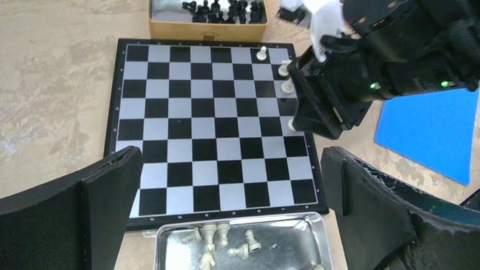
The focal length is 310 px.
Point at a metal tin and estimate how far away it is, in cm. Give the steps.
Location: (290, 234)
Endpoints: (156, 241), (327, 241)
Apparent size = 327 - 156 = 171 px
Actual size ≈ 20.7 cm
Distance = focal length * actual size / apparent size = 310 * 20.7 / 171 = 37.5 cm
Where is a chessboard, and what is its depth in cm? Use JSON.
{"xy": [201, 108], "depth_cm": 43.9}
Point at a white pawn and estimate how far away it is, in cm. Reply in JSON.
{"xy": [254, 245], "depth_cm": 36.6}
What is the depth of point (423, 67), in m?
0.247
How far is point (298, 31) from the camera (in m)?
0.571
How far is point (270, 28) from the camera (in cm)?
56.1
